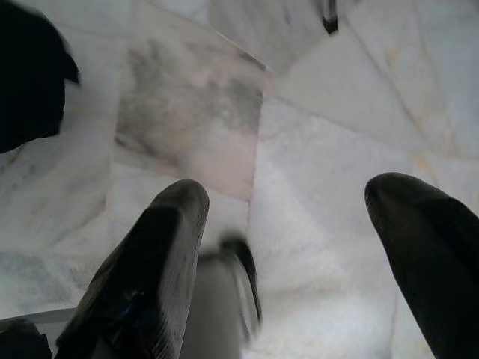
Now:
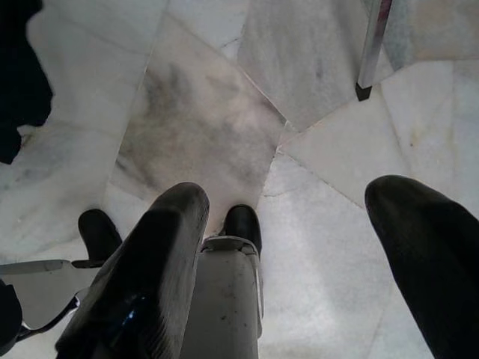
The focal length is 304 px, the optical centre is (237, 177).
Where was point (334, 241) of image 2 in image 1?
[340, 170]
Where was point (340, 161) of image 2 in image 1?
[326, 92]
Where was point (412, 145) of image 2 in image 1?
[389, 63]
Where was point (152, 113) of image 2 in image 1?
[140, 87]
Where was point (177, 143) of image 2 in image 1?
[169, 109]
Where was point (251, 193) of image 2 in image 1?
[248, 140]
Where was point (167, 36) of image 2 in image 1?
[141, 16]
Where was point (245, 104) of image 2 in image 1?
[225, 60]
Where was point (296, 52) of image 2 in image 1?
[260, 5]
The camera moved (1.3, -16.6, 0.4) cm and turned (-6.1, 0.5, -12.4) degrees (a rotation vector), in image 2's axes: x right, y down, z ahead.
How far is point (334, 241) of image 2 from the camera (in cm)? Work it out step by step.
Same point in image 1: (340, 170)
Lens distortion: small
With the camera's turn undone = (340, 170) rotated by (6.1, -0.5, 12.4) degrees = (340, 160)
Disparity in y = 160 − 241 = -81 px
Pixels from centre = 160 − 177 = -17 px
Depth = (focal length × move down − pixels from centre × move ahead) ÷ disparity = (304 × (-16.6) − (-17) × 0.4) ÷ (-81) = (-5046.4 − (-6.8)) ÷ (-81) = -5039.6 ÷ (-81) = 62.2 cm
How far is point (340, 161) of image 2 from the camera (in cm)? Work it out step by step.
Same point in image 1: (326, 92)
Lens distortion: small
With the camera's turn undone = (326, 92) rotated by (6.1, -0.5, 12.4) degrees = (346, 78)
Disparity in y = 78 − 161 = -83 px
Pixels from centre = 78 − 177 = -99 px
Depth = (focal length × move down − pixels from centre × move ahead) ÷ disparity = (304 × (-16.6) − (-99) × 0.4) ÷ (-83) = (-5046.4 − (-39.6)) ÷ (-83) = -5006.8 ÷ (-83) = 60.3 cm
